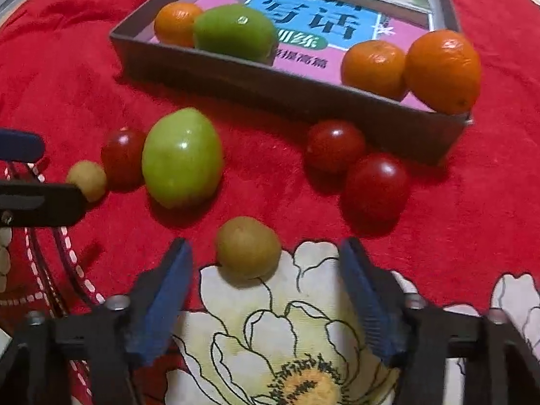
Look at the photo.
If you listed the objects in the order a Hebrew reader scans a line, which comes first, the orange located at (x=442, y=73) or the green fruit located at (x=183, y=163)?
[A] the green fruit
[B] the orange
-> [B]
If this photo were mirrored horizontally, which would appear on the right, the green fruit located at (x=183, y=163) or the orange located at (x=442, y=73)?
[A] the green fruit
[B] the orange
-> [A]
